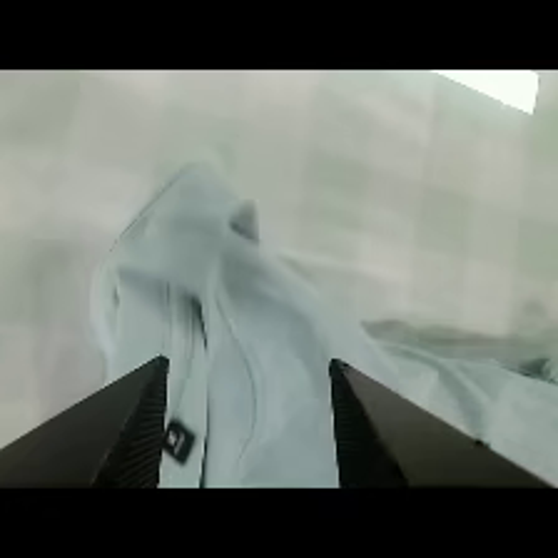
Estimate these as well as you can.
> What depth would a depth sensor at the camera report for the spot at 222,150? Tell me briefly.
11.5 inches, roughly.
> What depth would a depth sensor at the camera report for the spot at 245,230? Tell me briefly.
Looks like 11.6 inches.
> From the camera, how far is the spot at 544,247? Tell me briefly.
15.0 inches or so.
> Could you estimate how far the spot at 195,389 is from the camera? Tell me briefly.
Maybe 11.1 inches.
> Tell me the depth offset from the spot at 392,414 to the spot at 414,138. Answer in a sentence.
That's about 9.9 inches.
> Are the camera and the spot at 516,217 more than 6.1 inches apart? (yes/no)
Yes.
> what is distance between the spot at 544,247 and the spot at 245,230
Tell me briefly.
About 8.2 inches.
